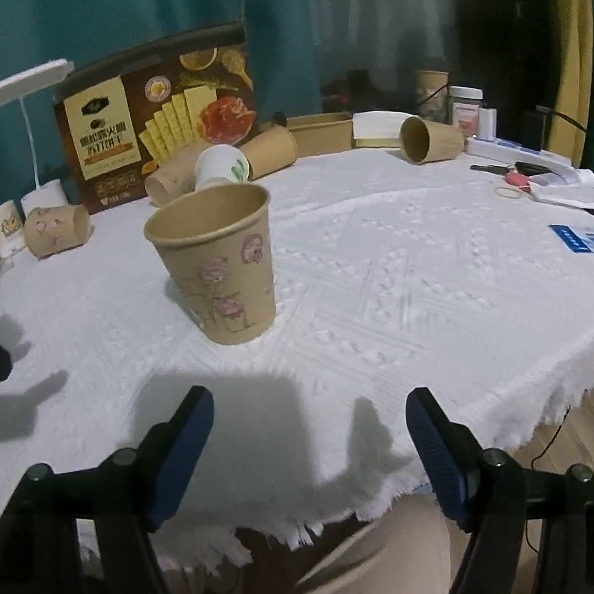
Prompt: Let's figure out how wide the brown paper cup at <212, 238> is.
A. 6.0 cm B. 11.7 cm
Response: A

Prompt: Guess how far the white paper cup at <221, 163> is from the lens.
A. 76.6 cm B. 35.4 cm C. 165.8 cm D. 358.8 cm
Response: B

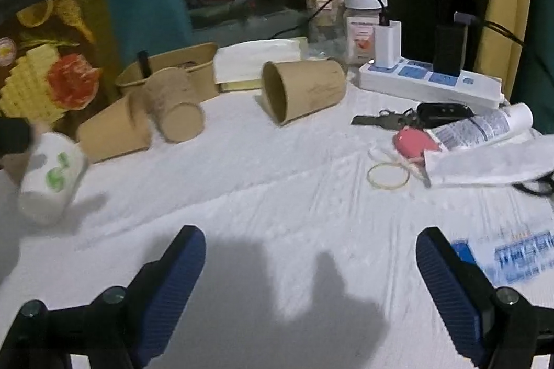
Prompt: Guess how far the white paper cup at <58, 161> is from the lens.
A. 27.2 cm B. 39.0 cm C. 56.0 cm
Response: A

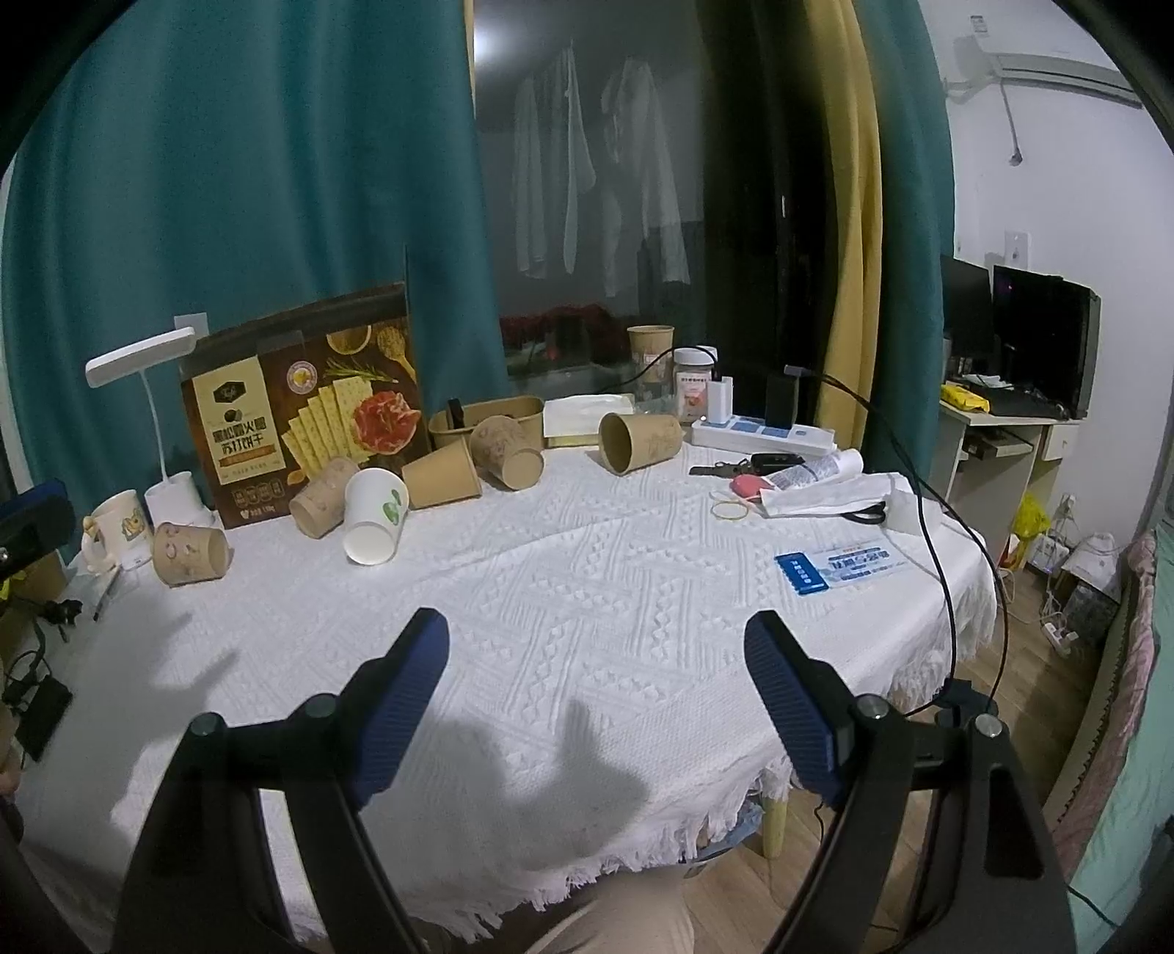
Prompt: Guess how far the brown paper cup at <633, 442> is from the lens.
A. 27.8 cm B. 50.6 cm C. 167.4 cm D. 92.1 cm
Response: B

